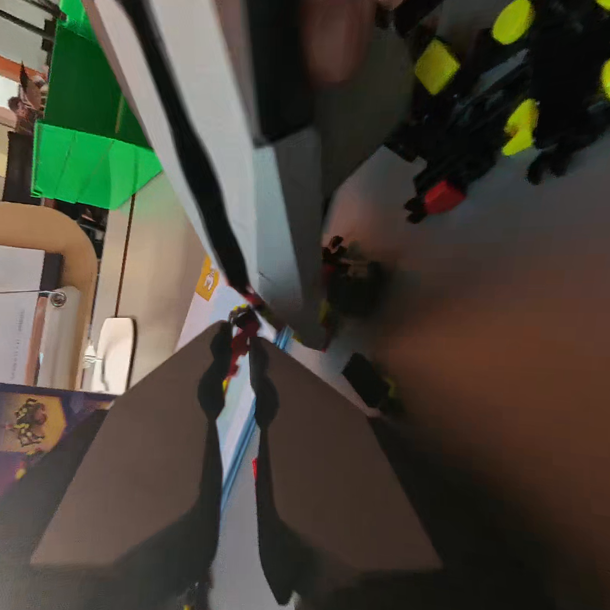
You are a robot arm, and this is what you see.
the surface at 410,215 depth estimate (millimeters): 124
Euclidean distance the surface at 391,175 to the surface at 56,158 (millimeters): 339
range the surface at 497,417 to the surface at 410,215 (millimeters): 57
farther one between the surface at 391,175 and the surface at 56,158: surface at 56,158
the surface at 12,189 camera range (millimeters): 2332
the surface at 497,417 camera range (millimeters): 97
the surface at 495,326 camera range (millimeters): 103
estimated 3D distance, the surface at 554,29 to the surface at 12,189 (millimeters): 2897
